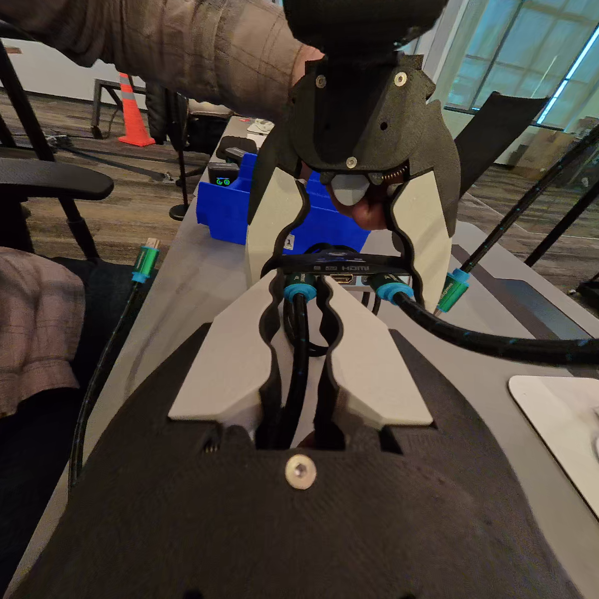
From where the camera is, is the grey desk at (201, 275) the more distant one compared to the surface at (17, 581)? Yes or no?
yes
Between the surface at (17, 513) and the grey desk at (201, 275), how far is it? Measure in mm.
That's roughly 285 millimetres.
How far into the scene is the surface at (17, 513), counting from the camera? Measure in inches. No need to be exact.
8 inches from the camera.
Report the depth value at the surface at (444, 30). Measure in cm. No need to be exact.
Around 367 centimetres.
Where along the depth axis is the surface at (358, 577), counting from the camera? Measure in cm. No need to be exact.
Its depth is about 4 centimetres.
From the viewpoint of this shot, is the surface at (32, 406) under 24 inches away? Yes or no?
yes
